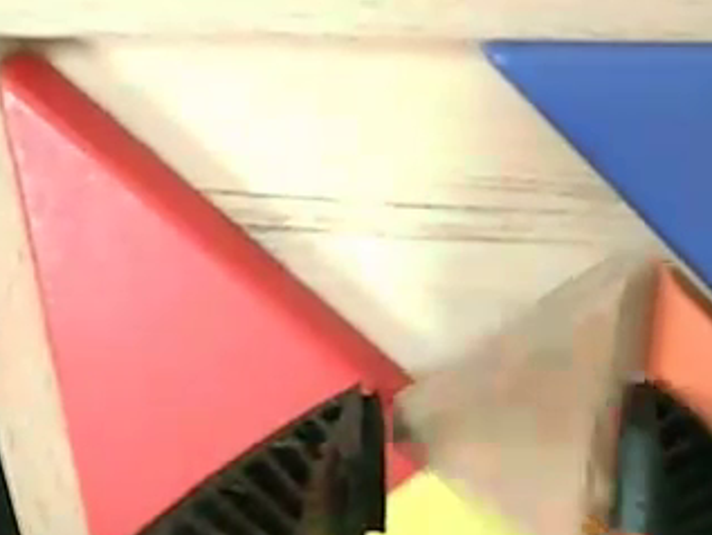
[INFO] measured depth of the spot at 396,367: 0.14 m.
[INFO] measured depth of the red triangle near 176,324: 0.14 m.
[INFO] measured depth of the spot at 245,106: 0.12 m.
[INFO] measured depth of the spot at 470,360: 0.13 m.
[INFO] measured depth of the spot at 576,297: 0.12 m.
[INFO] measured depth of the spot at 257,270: 0.13 m.
